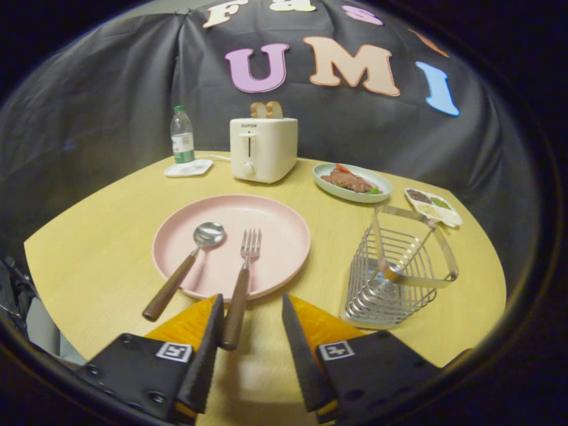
Q1. I'd like the distance from the camera to the pink plate at (283, 236).
A1. Depth: 278 mm.

Q2. Next: depth of pixel (313, 105) minus depth of pixel (103, 238).
A2. Pixel (313, 105) is farther by 404 mm.

Q3. Is pixel (118, 207) more remote from the camera than pixel (105, 220)? Write 1 for yes and 0 for no.
A3. 1

Q4. For this image, determine the depth of the desk at (110, 236).
A4. Its depth is about 236 mm.

Q5. What is the depth value of pixel (381, 98)?
A5. Pixel (381, 98) sits about 535 mm away.

